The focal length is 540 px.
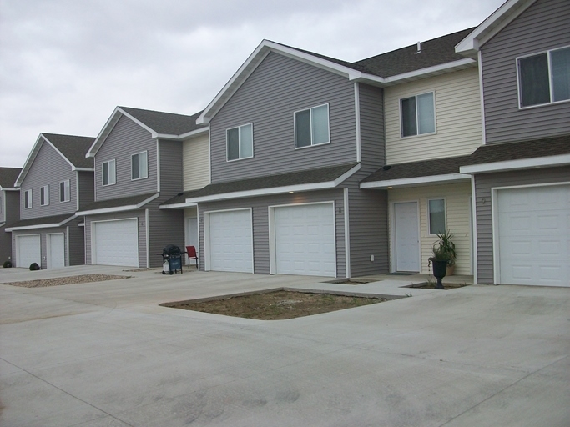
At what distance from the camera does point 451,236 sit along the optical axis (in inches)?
611

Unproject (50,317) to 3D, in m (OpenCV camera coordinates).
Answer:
(-4.74, 2.10, 10.95)

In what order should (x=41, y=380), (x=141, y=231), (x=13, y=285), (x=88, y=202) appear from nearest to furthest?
(x=41, y=380), (x=13, y=285), (x=141, y=231), (x=88, y=202)

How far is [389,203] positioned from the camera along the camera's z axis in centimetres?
1706

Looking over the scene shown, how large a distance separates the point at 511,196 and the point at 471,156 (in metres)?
1.33

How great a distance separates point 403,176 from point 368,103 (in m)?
2.84

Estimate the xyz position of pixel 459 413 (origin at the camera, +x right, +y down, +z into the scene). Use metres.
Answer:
(1.52, 1.74, 4.72)

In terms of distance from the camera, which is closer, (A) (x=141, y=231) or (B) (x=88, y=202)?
(A) (x=141, y=231)

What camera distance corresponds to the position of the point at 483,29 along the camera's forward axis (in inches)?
510

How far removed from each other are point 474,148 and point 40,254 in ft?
95.1

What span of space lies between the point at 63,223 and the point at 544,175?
26.4 m

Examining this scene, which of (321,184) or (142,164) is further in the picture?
(142,164)

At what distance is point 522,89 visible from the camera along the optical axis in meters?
12.7

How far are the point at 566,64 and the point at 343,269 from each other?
772 cm

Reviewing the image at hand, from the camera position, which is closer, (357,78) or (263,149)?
(357,78)

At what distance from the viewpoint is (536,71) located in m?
12.6

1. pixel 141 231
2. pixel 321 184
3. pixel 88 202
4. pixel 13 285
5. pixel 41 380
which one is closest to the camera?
pixel 41 380

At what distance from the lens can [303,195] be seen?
56.3 feet

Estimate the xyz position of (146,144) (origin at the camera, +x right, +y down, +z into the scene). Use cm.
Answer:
(-653, -324, 2553)

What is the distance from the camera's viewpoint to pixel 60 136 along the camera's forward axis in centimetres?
3475

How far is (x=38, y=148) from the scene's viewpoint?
3516cm

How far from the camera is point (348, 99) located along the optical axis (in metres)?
16.4

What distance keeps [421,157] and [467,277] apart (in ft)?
12.4
